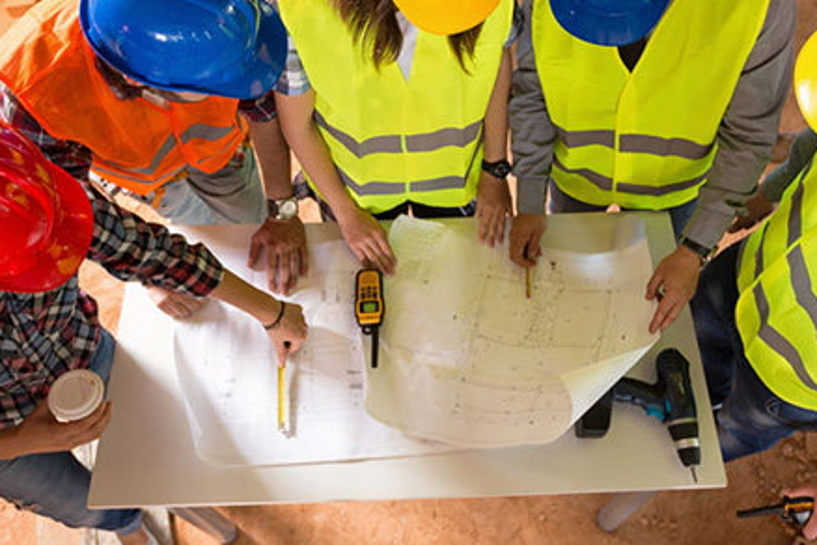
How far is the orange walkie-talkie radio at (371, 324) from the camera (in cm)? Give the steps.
Opposite edges: (370, 268), (370, 366)
True span ≈ 24.9 cm
Span in the image = 366 − 268 = 98 px
Focal length ≈ 710 px
Depth = focal length × true span ÷ span in the image = 710 × 24.9 ÷ 98 = 180.4 cm
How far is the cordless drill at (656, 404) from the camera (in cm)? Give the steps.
Opposite edges: (573, 427), (699, 428)
True span ≈ 29.2 cm
Span in the image = √((699 − 573)² + (428 − 427)²) = 126 px
Depth = focal length × true span ÷ span in the image = 710 × 29.2 ÷ 126 = 164.5 cm
